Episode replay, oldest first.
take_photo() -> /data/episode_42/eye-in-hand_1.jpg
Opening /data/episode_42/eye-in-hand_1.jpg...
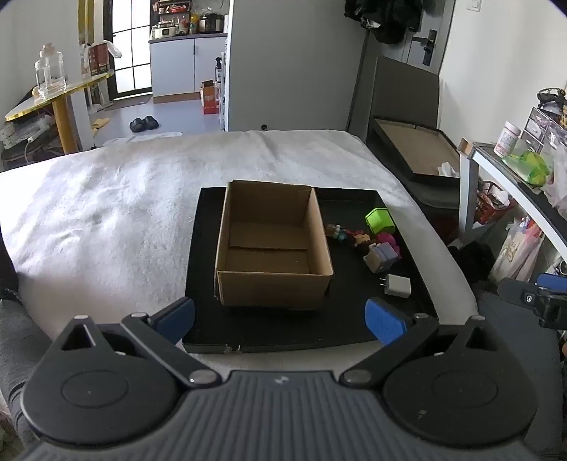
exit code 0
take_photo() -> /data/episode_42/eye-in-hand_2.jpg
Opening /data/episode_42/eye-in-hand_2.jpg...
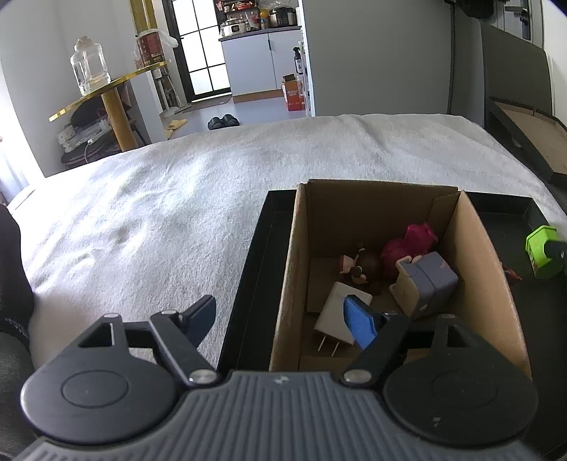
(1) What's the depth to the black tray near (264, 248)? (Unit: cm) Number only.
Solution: 30.4
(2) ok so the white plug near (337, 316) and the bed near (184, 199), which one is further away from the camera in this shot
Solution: bed
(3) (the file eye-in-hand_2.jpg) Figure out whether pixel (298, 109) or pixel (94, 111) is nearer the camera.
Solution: pixel (94, 111)
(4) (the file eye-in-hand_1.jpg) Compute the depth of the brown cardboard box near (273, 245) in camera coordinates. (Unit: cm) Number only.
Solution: 48.5
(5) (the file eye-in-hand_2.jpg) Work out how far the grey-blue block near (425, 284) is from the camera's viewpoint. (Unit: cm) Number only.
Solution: 18.9
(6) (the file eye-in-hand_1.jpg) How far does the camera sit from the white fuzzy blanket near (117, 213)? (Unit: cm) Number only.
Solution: 52.5
